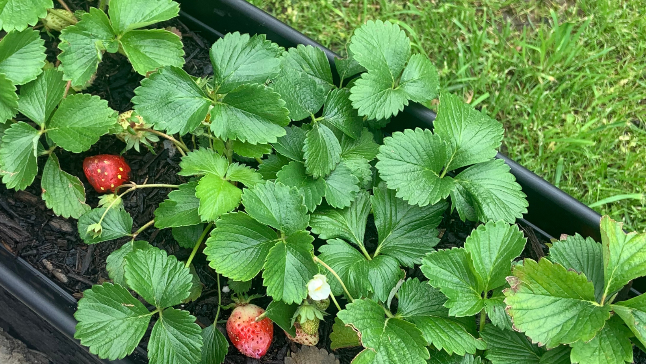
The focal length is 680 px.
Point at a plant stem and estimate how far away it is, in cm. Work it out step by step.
Pixel: (335, 277)
Edge pixels: (315, 255), (354, 300)
Size in pixels = sqrt((354 - 315)^2 + (300 - 255)^2) = 60 px
Actual size ≈ 3.8 cm
Distance from the camera = focal length * actual size / size in pixels = 680 * 3.8 / 60 = 43.1 cm
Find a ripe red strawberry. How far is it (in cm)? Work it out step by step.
Pixel: (250, 330)
Edge pixels: (239, 304), (262, 355)
Size in pixels = sqrt((262 - 239)^2 + (355 - 304)^2) = 56 px
Actual size ≈ 3.9 cm
Distance from the camera = focal length * actual size / size in pixels = 680 * 3.9 / 56 = 47.4 cm
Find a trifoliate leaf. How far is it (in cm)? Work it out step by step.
Pixel: (553, 304)
Edge pixels: (507, 279), (599, 328)
Size in pixels = sqrt((599 - 507)^2 + (328 - 279)^2) = 104 px
Actual size ≈ 6.2 cm
Distance from the camera = focal length * actual size / size in pixels = 680 * 6.2 / 104 = 40.5 cm
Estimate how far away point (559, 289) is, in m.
0.407
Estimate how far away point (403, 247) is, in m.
0.461
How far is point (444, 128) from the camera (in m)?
0.465
